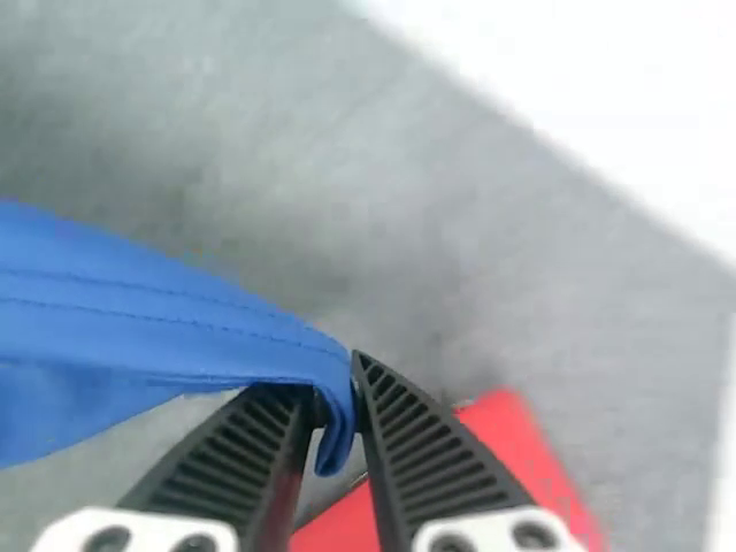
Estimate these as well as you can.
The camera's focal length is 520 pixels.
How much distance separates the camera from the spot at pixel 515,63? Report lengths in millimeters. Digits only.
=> 407
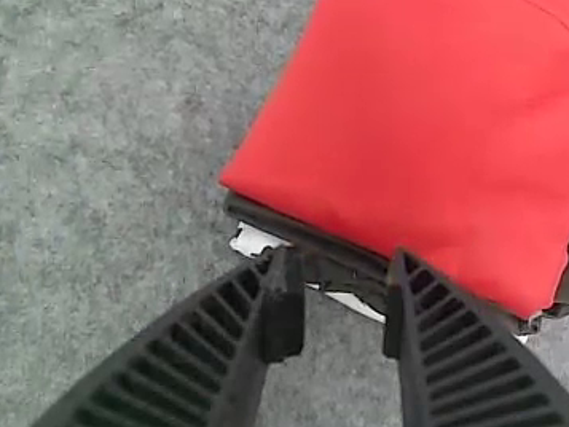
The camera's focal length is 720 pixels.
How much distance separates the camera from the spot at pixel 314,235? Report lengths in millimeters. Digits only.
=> 301
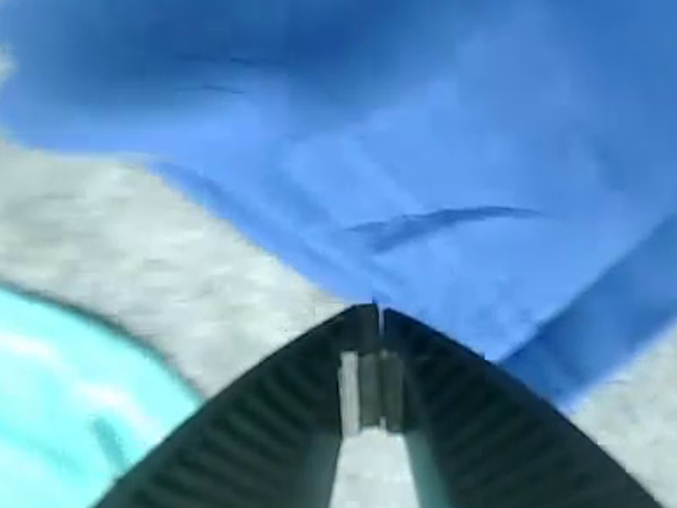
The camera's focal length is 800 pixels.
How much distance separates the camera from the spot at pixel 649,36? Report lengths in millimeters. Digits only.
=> 141
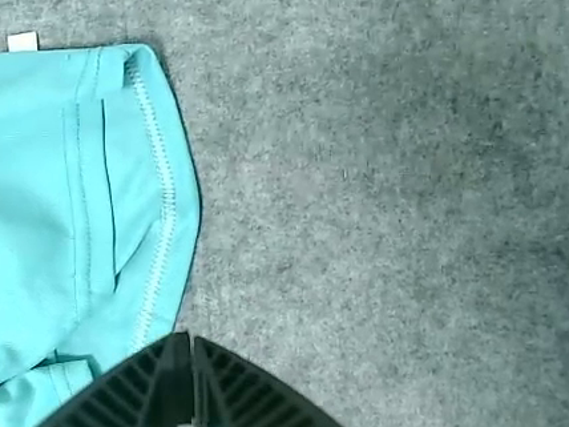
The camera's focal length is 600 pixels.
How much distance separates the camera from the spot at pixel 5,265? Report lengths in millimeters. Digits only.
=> 220
